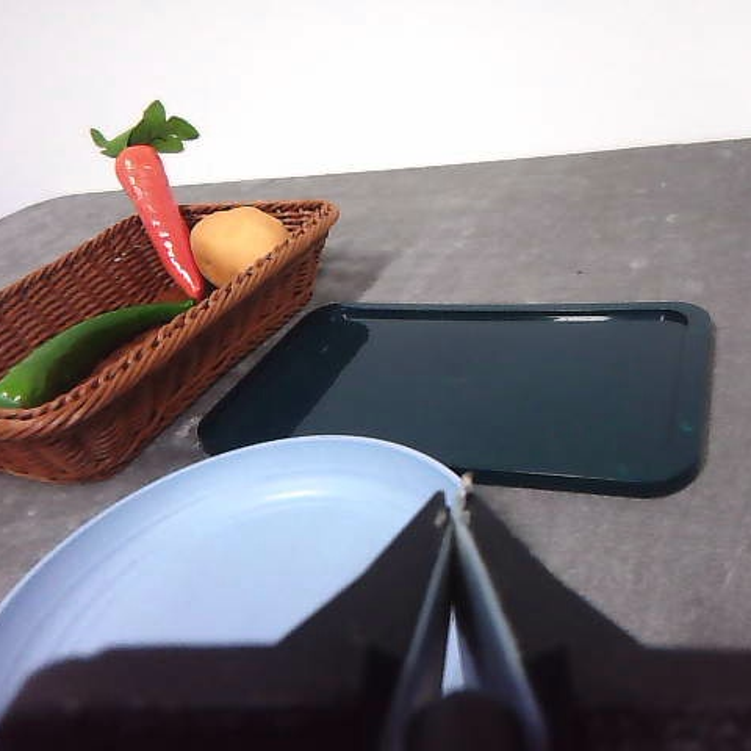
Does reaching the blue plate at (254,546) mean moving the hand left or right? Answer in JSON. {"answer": "left"}
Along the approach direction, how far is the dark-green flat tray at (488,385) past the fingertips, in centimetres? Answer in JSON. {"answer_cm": 26}
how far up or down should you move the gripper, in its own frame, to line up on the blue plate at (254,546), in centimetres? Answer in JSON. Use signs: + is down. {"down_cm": 12}
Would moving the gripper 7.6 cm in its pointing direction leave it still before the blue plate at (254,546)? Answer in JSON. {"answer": true}
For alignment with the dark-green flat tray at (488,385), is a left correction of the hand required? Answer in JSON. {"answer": false}
